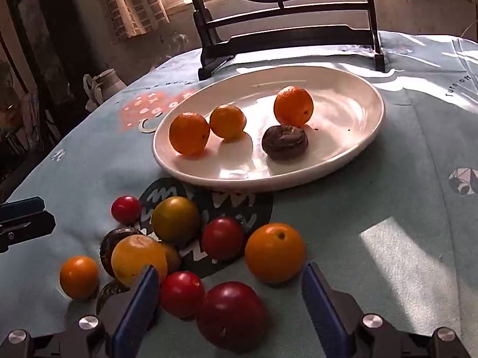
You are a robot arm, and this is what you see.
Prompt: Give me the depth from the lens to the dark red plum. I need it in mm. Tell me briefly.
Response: Approximately 132mm.

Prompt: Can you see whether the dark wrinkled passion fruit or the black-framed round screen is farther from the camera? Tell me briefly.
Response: The black-framed round screen, by depth.

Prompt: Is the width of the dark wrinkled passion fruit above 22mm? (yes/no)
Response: Yes

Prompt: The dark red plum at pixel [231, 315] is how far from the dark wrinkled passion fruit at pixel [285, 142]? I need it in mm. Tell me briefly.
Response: Best guess: 156mm.

